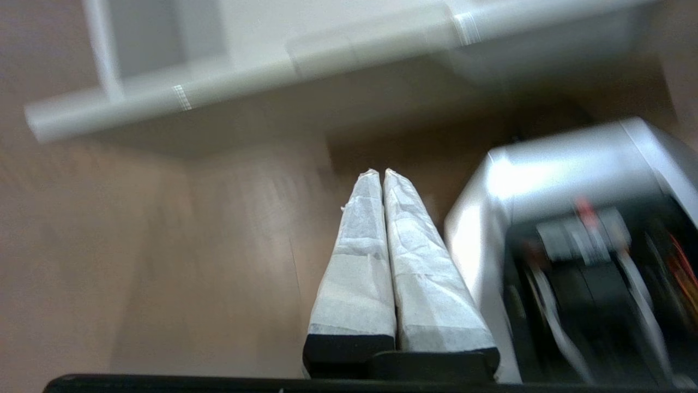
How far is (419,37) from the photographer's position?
25.4 cm

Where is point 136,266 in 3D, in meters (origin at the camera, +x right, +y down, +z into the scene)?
(-0.543, 0.160, 0.896)

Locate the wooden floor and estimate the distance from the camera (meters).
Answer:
[164, 262], 0.886 meters

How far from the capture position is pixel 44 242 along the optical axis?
36.88 inches

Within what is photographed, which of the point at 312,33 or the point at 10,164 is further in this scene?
the point at 10,164

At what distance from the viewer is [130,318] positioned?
2.924ft

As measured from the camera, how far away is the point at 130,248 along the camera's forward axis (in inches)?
35.48

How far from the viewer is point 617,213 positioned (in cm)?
55.7

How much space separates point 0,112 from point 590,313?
1.485 meters

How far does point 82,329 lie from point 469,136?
1.091 m

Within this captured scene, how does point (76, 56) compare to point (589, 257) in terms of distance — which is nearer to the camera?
point (589, 257)

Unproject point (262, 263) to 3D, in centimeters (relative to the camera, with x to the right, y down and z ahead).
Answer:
(-21.0, 14.6, 85.6)

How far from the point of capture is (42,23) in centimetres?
97.8

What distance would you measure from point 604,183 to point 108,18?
69.4 cm

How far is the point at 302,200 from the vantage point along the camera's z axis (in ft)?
2.808

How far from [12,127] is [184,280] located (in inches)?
26.18

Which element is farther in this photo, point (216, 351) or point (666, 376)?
point (216, 351)

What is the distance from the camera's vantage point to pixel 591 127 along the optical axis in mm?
801
